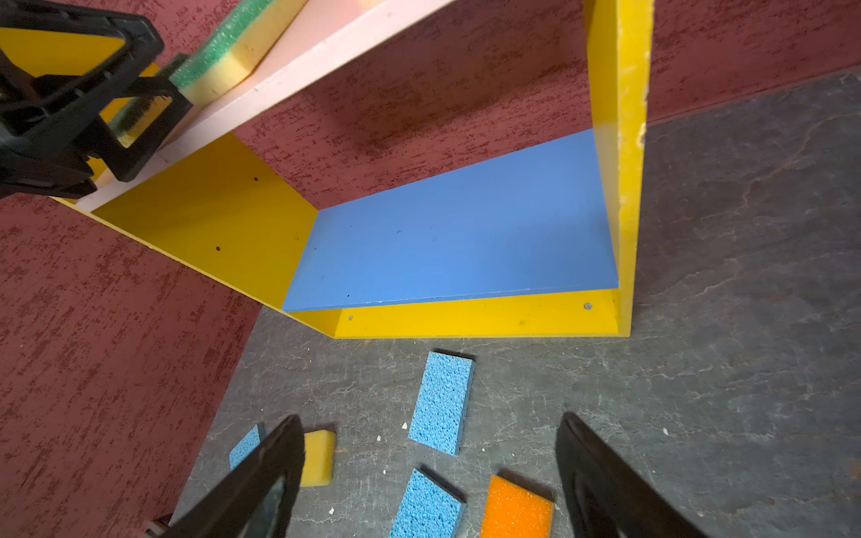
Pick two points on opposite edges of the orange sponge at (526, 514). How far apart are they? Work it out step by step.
Real span: about 6.9 cm
Edges: (486, 506), (551, 519)
Span in the image = sqrt((551 - 486)^2 + (519 - 506)^2) = 66 px
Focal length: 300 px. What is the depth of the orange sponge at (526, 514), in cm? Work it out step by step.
Depth = focal length * real span / span in the image = 300 * 6.9 / 66 = 31.4 cm
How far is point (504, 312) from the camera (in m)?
0.458
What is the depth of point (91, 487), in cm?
55.8
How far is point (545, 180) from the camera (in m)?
0.370
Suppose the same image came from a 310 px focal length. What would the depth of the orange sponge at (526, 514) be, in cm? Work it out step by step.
Depth = focal length * real span / span in the image = 310 * 6.9 / 66 = 32.4 cm
